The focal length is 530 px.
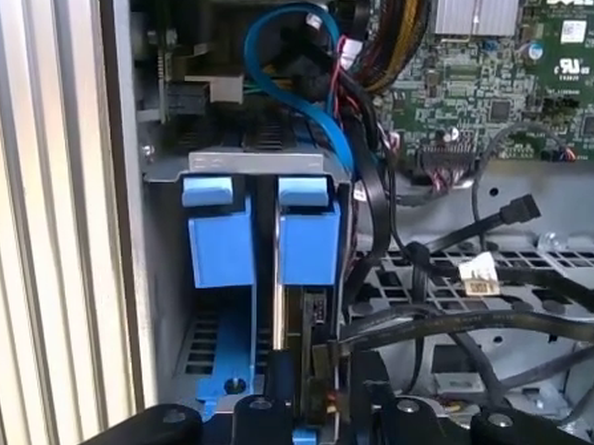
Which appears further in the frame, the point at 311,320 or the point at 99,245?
the point at 99,245

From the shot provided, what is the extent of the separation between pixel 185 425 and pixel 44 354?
0.311 metres

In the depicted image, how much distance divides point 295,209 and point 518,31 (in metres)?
0.195

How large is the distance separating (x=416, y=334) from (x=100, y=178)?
0.225 m

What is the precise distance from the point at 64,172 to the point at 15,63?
70 millimetres

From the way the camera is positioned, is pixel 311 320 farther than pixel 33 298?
No

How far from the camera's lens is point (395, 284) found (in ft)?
0.961

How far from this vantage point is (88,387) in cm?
37.7

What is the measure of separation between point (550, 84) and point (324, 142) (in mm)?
163

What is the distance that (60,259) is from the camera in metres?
0.344

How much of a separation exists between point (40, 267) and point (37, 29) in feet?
0.497

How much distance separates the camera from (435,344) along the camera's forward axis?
0.874 ft

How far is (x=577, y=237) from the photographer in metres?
0.353

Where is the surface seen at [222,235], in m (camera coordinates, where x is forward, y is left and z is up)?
(0.179, 0.025, -0.004)

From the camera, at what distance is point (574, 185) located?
0.339 m

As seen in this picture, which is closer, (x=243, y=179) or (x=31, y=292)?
(x=243, y=179)

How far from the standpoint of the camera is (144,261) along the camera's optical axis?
0.169m

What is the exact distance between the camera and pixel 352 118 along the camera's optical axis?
232 mm

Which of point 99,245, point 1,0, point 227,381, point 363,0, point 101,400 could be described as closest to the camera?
point 227,381

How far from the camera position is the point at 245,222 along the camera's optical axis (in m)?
0.179

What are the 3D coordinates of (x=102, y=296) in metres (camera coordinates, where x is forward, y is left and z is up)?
(0.355, 0.132, -0.051)

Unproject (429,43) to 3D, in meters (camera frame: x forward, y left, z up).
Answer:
(0.290, -0.074, 0.100)

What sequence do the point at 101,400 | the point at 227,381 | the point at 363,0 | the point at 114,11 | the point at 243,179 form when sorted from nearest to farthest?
the point at 114,11 → the point at 243,179 → the point at 227,381 → the point at 363,0 → the point at 101,400
